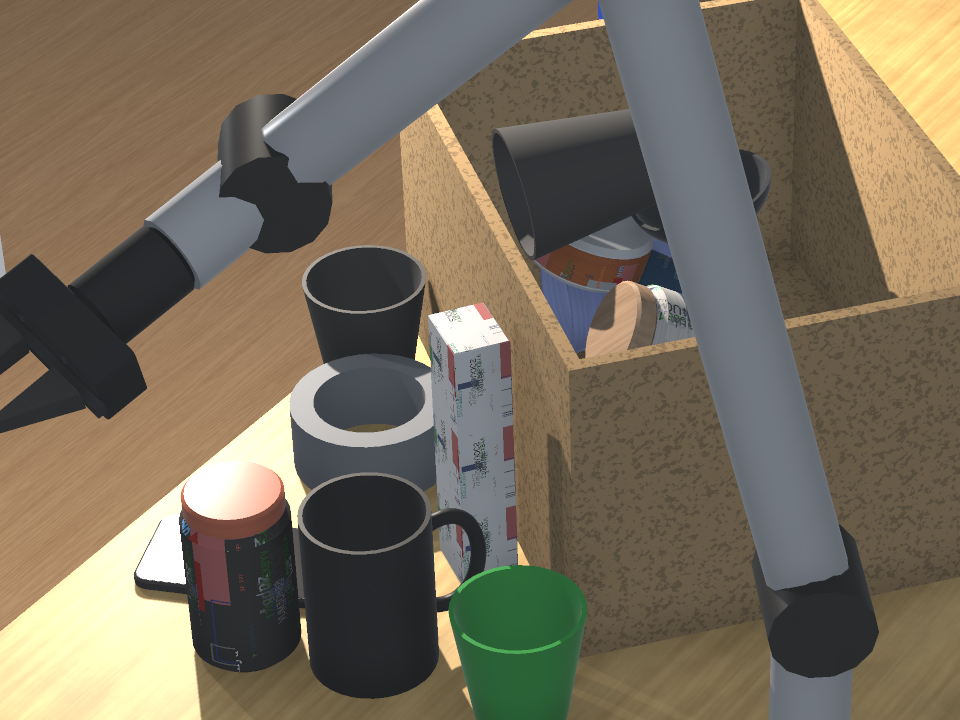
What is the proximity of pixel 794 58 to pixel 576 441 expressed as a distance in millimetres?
484

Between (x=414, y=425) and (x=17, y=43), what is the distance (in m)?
2.465

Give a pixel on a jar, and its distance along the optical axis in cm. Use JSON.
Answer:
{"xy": [239, 566], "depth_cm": 185.1}

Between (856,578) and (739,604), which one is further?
(739,604)

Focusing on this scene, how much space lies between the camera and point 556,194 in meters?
1.990

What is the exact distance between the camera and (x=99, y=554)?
2009 millimetres

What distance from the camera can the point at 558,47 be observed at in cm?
212.1

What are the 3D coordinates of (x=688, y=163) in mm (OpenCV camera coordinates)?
(99, -93, 1452)

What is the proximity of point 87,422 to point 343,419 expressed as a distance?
1536 mm

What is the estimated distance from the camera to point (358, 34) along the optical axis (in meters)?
4.356

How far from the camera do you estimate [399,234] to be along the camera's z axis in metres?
3.916

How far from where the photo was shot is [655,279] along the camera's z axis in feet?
6.875

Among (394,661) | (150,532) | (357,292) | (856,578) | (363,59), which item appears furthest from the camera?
(357,292)

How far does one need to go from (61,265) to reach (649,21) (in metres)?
2.550

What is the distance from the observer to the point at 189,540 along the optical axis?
1855 mm

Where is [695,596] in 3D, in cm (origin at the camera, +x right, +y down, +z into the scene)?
(13.4, 14.8, 190.6)

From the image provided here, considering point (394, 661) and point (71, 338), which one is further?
point (394, 661)

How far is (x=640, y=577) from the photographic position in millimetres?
1884
